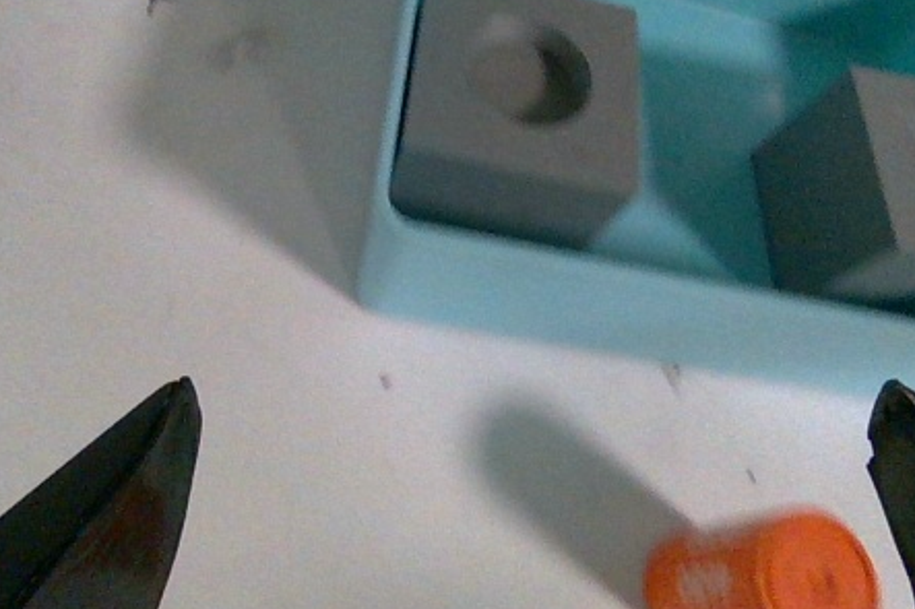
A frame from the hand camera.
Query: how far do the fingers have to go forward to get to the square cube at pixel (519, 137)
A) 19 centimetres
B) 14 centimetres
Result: A) 19 centimetres
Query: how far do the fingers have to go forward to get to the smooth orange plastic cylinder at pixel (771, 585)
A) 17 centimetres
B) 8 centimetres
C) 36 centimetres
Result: B) 8 centimetres
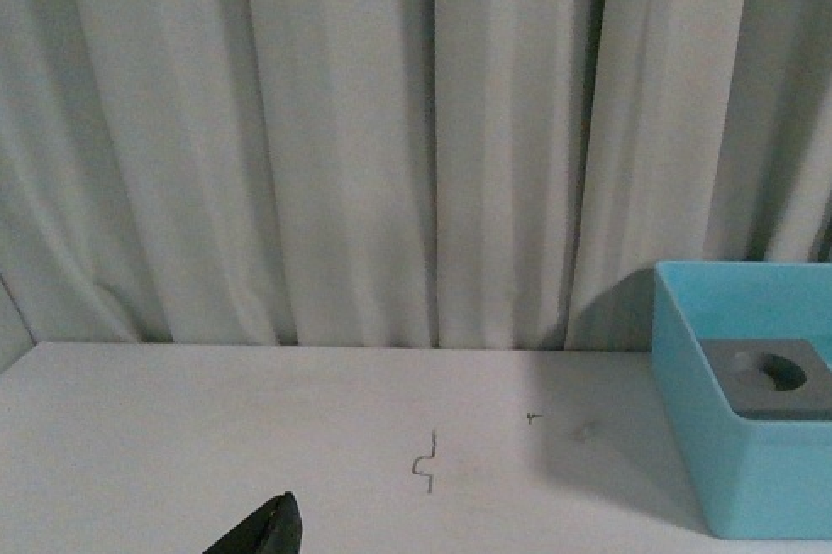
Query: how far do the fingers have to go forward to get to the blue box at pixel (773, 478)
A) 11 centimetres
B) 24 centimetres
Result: B) 24 centimetres
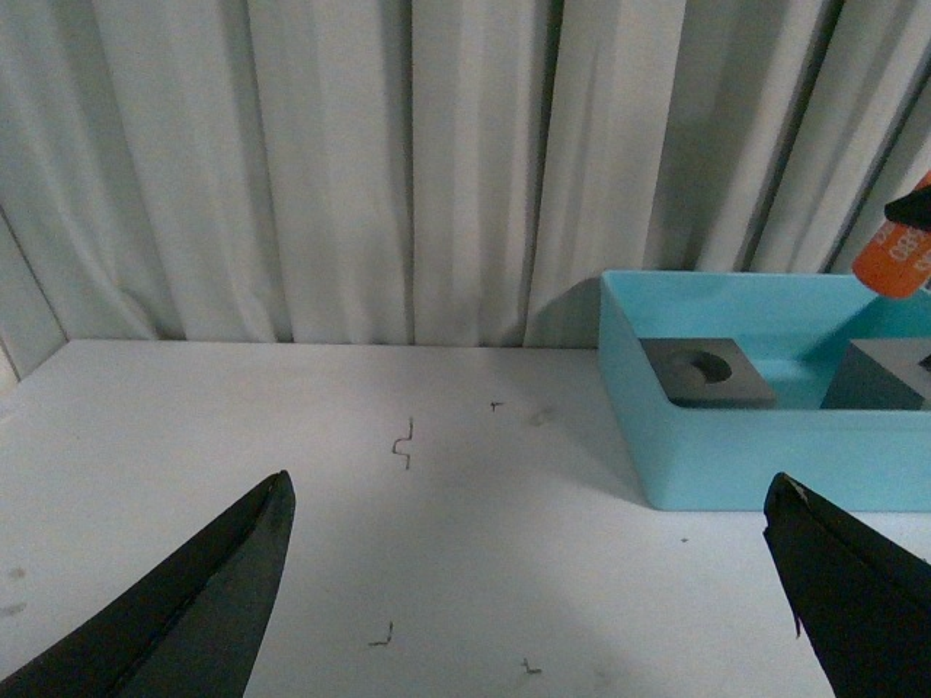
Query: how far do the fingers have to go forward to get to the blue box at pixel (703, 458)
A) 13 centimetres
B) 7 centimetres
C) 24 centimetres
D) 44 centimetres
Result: C) 24 centimetres
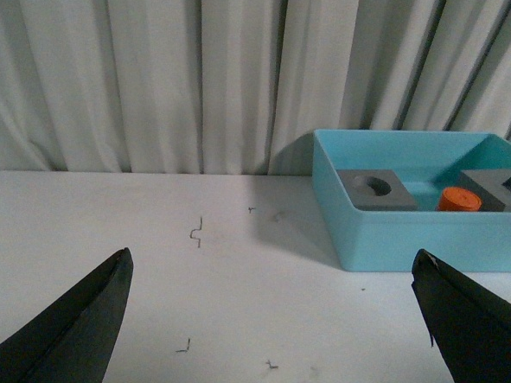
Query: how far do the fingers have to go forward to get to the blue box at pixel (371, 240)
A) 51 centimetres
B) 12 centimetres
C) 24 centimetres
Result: C) 24 centimetres
